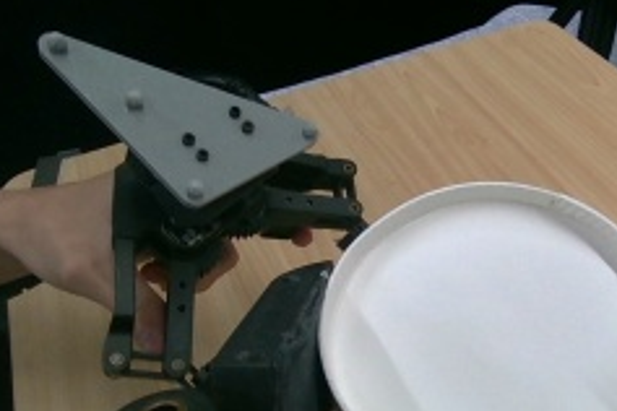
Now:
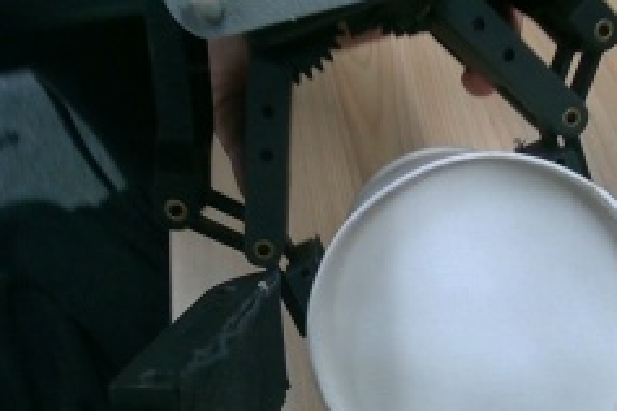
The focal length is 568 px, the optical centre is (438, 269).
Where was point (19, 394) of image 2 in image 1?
out of view
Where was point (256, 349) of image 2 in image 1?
on the gripper
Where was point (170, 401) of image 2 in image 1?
on the gripper
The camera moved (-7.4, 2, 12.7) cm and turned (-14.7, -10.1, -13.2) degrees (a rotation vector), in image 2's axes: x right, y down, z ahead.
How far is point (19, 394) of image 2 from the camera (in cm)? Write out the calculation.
Same point in image 1: out of view, so can't triangulate
Depth by eye ≈ 24.9 cm
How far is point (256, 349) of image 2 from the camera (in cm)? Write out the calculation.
Same point in image 1: it moves with the camera, so can't triangulate
Depth by eye ≈ 8.0 cm
